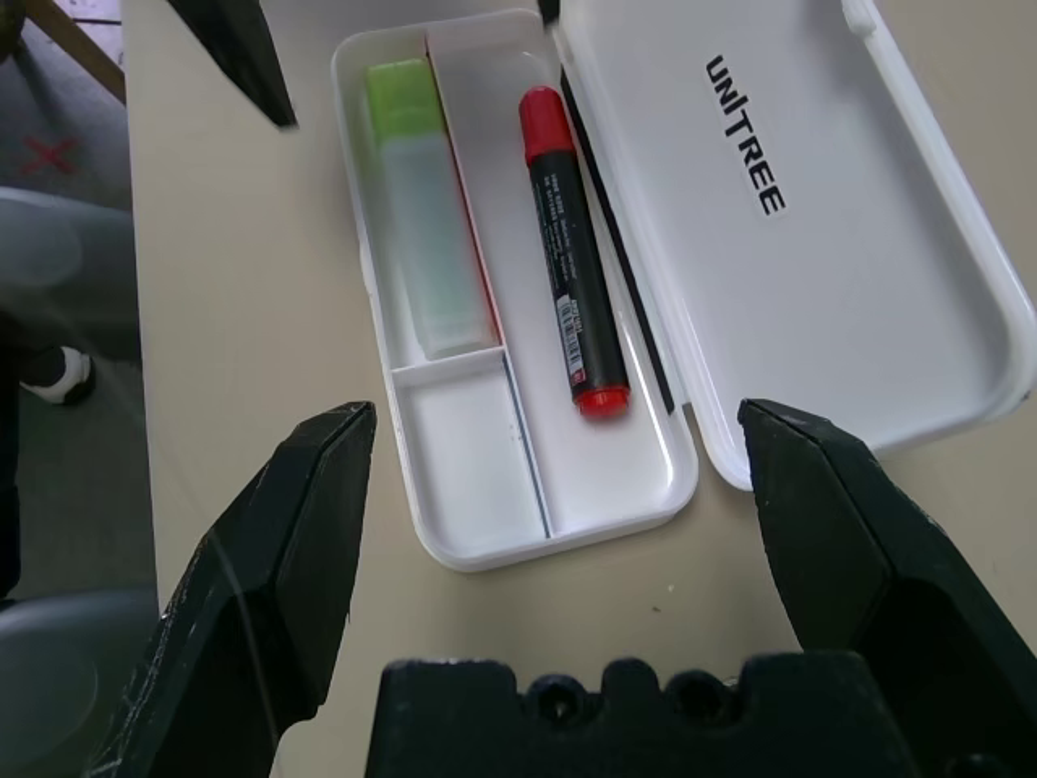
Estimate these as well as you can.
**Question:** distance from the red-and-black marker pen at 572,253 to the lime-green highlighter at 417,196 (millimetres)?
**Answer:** They're about 59 mm apart.

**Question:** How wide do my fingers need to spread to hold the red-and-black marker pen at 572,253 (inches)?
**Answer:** 0.7 in, roughly.

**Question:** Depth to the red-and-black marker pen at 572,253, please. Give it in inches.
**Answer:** Depth: 8.3 in.

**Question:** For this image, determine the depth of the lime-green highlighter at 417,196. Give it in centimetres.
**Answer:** Looks like 22.3 cm.

